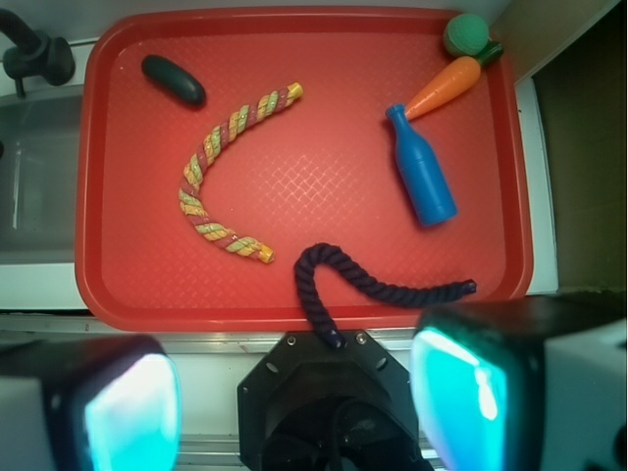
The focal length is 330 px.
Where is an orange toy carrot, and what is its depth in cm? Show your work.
Position in the image: (447, 86)
Edge pixels: (443, 68), (463, 92)
Apparent size = sqrt((463 - 443)^2 + (92 - 68)^2) = 31 px
Real size: about 2.8 cm
Depth = focal length * real size / apparent size = 330 * 2.8 / 31 = 29.8 cm
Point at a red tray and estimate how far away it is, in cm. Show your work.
Position in the image: (109, 274)
Edge pixels: (79, 173), (522, 164)
Apparent size = sqrt((522 - 79)^2 + (173 - 164)^2) = 443 px
Real size: about 38.5 cm
Depth = focal length * real size / apparent size = 330 * 38.5 / 443 = 28.7 cm
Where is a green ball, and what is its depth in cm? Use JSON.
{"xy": [465, 33], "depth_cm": 27.2}
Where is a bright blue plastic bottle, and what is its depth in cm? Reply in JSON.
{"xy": [425, 176], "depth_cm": 25.8}
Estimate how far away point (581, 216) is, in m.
0.258
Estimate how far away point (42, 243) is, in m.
0.275
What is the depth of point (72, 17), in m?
0.269
